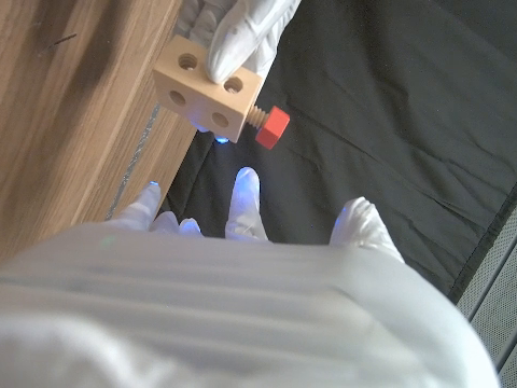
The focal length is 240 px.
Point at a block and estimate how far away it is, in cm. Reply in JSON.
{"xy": [214, 106], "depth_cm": 14.9}
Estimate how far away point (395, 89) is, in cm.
62.8
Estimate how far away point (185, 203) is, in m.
0.661
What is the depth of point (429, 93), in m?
0.625
